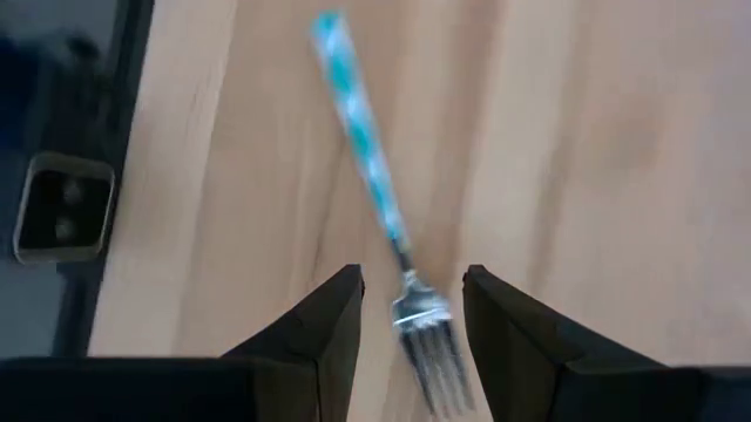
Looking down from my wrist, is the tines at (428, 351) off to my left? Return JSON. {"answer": false}
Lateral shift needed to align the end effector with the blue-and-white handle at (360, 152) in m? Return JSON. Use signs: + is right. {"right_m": -0.020}
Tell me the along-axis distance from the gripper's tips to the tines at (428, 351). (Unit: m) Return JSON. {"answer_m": 0.065}
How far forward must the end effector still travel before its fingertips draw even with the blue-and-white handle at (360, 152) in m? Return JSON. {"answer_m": 0.103}
